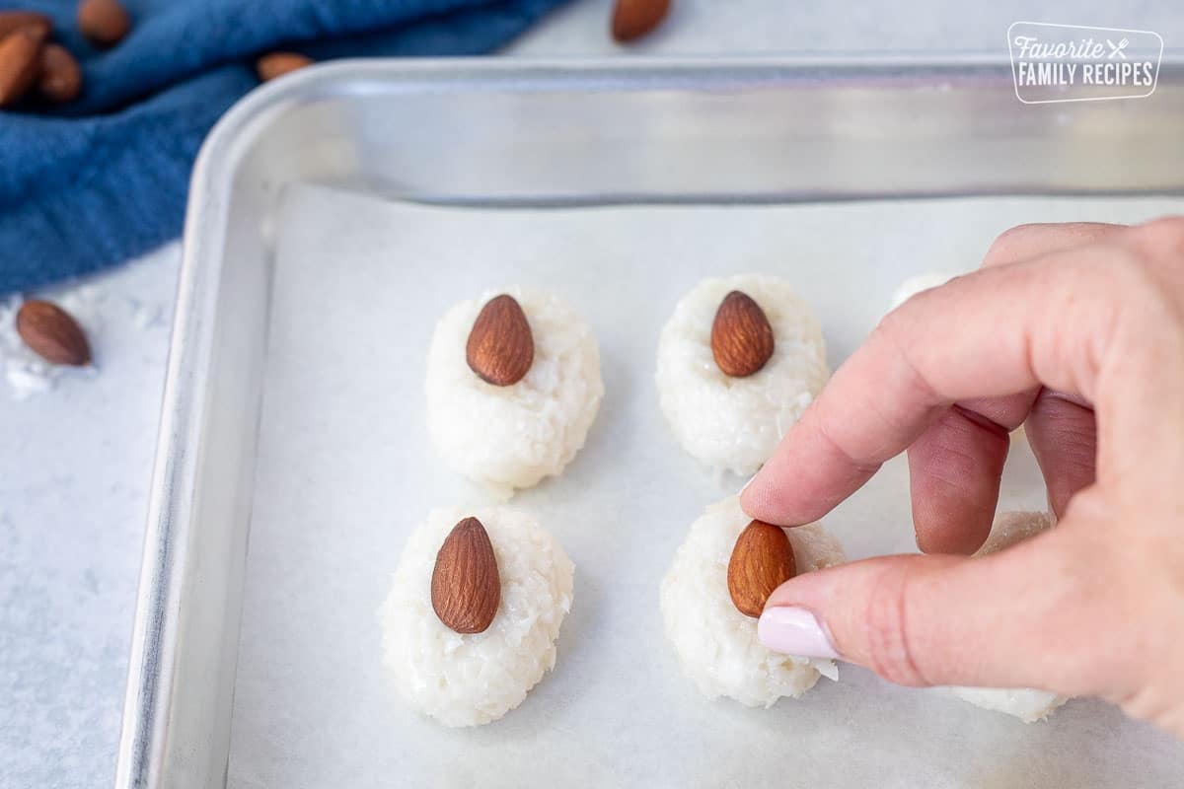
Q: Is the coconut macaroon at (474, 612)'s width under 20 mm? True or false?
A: false
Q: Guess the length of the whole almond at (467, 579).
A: 22 mm
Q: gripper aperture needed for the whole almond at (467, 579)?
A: 13 mm
